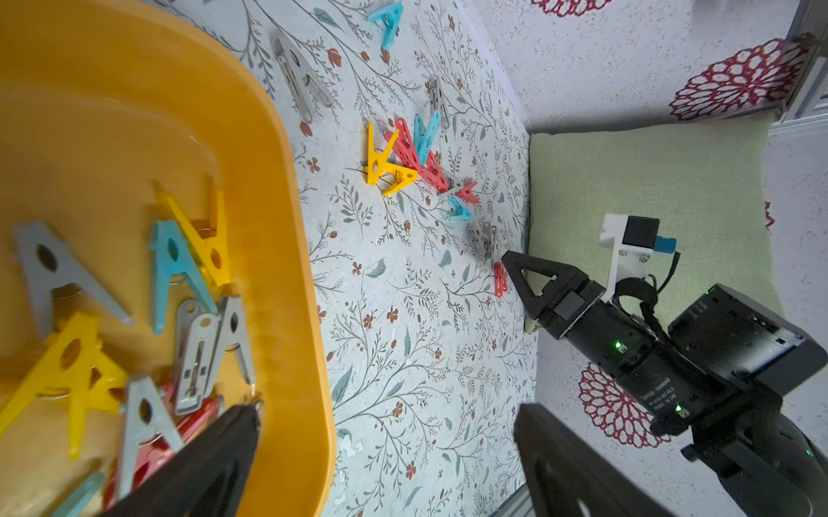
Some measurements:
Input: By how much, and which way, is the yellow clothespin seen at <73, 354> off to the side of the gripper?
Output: left 5.3 in
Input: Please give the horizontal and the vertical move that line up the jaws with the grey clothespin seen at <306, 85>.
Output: left 2.7 in, up 3.9 in
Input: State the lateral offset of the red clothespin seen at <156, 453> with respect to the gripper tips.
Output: left 4.8 in
